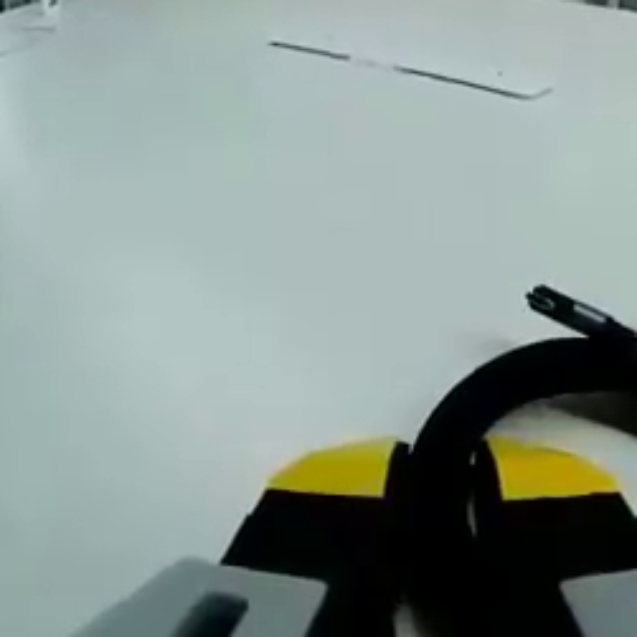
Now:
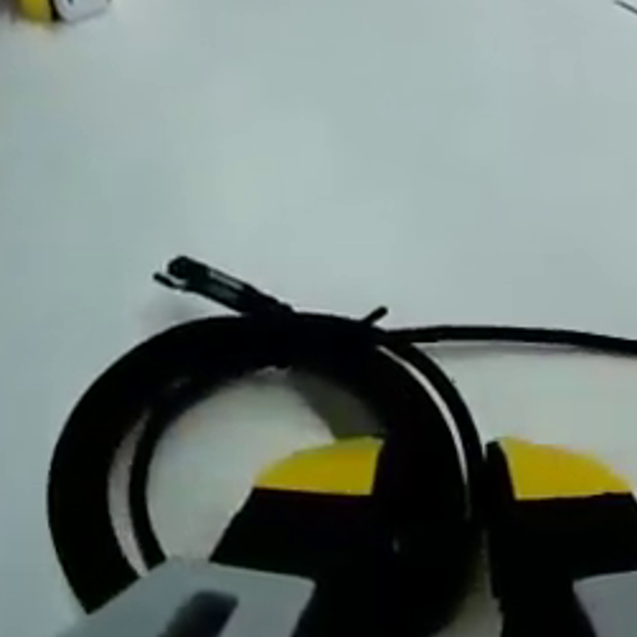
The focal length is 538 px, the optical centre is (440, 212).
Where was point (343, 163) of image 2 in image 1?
[38, 333]
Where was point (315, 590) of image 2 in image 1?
on the gripper
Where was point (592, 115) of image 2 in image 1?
[326, 208]
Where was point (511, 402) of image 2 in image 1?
hidden
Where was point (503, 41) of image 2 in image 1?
[244, 149]
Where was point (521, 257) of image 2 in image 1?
[194, 409]
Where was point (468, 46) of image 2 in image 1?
[201, 166]
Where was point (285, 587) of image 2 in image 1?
on the gripper
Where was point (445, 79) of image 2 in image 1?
[164, 211]
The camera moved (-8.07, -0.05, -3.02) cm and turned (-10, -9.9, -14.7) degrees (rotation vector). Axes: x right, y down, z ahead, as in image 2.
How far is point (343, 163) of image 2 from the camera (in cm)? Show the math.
In image 1: (38, 333)
Lens distortion: too large to triangulate
Depth by eye ≈ 20.1 cm
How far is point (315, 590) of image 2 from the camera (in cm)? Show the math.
In image 1: it moves with the camera, so can't triangulate
Depth by eye ≈ 5.9 cm
